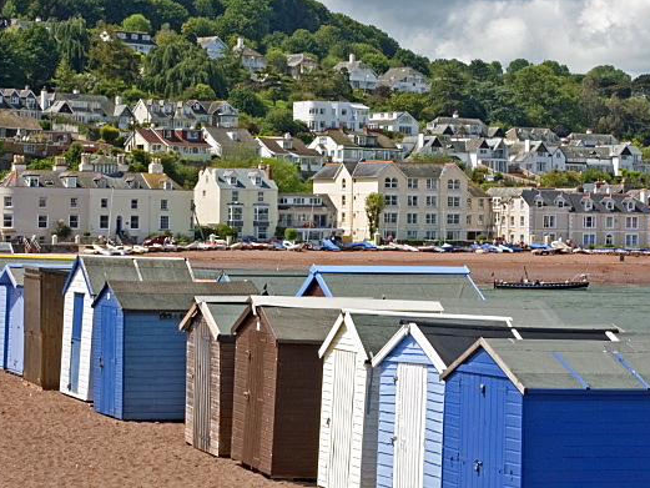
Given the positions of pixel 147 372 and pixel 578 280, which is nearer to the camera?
pixel 147 372

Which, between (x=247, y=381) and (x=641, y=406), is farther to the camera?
(x=247, y=381)

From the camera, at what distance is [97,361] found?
22.3m

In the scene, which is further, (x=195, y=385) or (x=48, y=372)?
(x=48, y=372)

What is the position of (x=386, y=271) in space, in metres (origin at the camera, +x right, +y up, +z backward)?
(1.10, -0.49, -22.96)

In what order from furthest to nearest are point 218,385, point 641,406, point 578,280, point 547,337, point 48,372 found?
point 578,280 > point 48,372 > point 218,385 > point 547,337 > point 641,406

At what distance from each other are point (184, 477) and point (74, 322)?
748 centimetres

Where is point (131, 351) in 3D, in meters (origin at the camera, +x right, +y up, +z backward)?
(-3.20, -1.77, -21.20)

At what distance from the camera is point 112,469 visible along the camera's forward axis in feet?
57.1

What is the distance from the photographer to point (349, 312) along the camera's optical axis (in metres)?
16.2

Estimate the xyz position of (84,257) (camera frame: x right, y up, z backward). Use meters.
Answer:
(-4.38, -0.25, -23.19)

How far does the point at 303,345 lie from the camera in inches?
659

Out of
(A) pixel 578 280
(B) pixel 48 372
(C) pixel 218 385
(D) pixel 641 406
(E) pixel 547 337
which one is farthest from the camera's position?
(A) pixel 578 280

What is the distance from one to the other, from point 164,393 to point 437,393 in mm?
8170

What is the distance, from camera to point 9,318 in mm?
27037

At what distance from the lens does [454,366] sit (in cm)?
1367

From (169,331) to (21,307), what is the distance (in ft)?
20.4

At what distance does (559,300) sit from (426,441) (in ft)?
164

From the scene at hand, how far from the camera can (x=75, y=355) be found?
77.5ft

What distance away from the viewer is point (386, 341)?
15703 millimetres

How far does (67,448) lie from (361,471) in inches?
210

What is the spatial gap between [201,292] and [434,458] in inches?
330

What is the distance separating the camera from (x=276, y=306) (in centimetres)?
1774
